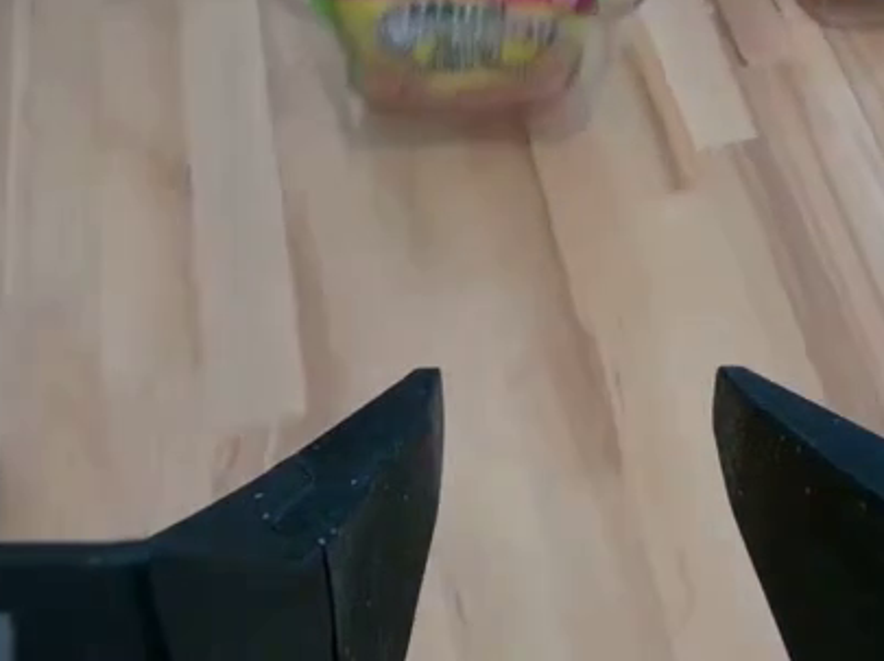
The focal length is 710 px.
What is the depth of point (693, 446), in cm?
34.2
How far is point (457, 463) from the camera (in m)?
0.330
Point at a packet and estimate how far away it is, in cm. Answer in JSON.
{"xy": [461, 20], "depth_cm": 33.1}
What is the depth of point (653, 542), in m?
0.322
